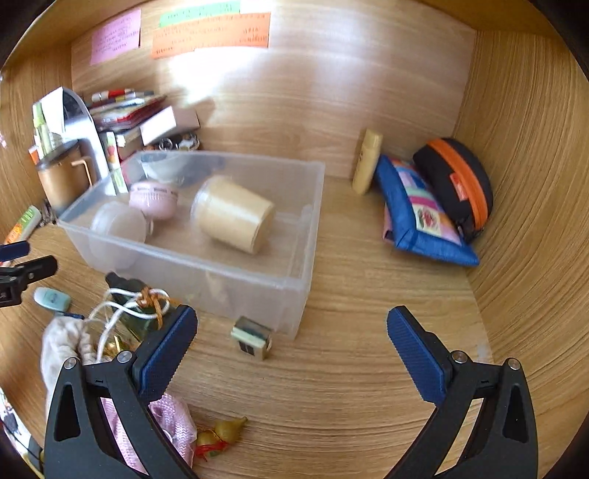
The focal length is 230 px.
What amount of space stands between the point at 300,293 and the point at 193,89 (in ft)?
1.21

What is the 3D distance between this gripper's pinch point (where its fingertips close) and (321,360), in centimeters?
6.9

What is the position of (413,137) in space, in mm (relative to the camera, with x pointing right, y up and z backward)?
(202, 178, -305)

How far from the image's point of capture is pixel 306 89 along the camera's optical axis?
283 mm

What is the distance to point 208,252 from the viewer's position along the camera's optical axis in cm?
23.2

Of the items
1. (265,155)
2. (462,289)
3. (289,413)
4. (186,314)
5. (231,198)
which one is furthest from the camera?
(265,155)

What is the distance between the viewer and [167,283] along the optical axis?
15.8 centimetres

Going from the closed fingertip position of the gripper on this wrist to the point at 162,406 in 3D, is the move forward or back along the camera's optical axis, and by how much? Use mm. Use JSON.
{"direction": "back", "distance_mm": 36}

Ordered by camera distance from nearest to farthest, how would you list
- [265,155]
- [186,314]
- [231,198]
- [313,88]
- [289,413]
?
1. [186,314]
2. [289,413]
3. [231,198]
4. [313,88]
5. [265,155]

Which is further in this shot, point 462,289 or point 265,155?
point 265,155

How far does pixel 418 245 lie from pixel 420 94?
0.25 m

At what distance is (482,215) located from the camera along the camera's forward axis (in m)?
0.19

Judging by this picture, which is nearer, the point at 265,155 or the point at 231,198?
the point at 231,198

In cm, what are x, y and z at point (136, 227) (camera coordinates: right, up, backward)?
(-16.0, 1.9, -19.7)

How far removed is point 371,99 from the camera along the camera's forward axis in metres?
0.28

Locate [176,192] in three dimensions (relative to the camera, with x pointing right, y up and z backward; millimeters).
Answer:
(-133, 61, -237)

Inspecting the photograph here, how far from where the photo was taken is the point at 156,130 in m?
0.27

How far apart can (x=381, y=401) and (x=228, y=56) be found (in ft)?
1.50

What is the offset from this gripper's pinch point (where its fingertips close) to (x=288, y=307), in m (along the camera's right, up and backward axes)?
(-0.002, -0.002, -0.009)

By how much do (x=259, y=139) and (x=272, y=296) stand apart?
29.7 centimetres

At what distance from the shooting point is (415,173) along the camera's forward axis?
0.28 m

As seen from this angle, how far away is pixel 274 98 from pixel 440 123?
0.891 ft

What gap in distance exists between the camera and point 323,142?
339 millimetres

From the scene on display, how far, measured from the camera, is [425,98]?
25.4cm

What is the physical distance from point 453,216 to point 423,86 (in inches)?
8.42

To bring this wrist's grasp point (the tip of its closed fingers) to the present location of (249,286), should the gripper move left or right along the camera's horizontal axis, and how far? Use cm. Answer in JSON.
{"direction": "left", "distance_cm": 2.5}
